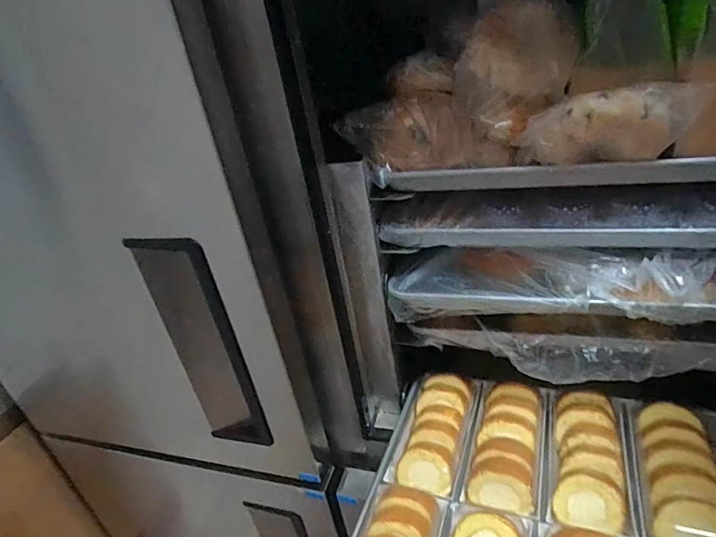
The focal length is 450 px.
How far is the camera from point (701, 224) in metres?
0.42

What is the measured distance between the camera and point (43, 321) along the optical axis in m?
0.91

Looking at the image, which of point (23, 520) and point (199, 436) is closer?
point (23, 520)

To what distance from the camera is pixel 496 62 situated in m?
0.44

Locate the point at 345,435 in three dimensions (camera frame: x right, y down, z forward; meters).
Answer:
(-0.018, 0.244, 0.658)

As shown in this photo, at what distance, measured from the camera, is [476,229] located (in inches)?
19.67

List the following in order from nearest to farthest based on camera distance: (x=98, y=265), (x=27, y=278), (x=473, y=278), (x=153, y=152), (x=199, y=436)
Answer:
(x=473, y=278) < (x=27, y=278) < (x=98, y=265) < (x=153, y=152) < (x=199, y=436)

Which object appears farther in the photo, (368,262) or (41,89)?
(41,89)

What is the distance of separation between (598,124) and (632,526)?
39.4 cm

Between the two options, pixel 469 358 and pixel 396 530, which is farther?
pixel 469 358

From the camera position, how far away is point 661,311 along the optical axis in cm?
44.9

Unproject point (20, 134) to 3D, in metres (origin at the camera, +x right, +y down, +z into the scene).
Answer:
(-0.662, -0.262, 0.897)

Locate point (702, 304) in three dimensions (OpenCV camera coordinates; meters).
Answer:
(0.335, 0.035, 0.437)

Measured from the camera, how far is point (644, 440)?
51.3 centimetres

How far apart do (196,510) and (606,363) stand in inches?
45.90

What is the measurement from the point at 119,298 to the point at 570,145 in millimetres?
977

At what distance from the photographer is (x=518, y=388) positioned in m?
0.60

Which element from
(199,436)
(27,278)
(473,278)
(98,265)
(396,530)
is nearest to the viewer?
(396,530)

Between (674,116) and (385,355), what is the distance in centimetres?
42.0

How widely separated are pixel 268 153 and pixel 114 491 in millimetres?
1008

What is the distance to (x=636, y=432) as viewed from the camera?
0.54 m

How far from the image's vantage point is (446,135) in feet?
1.55

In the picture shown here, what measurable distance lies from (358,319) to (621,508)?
1.145 feet
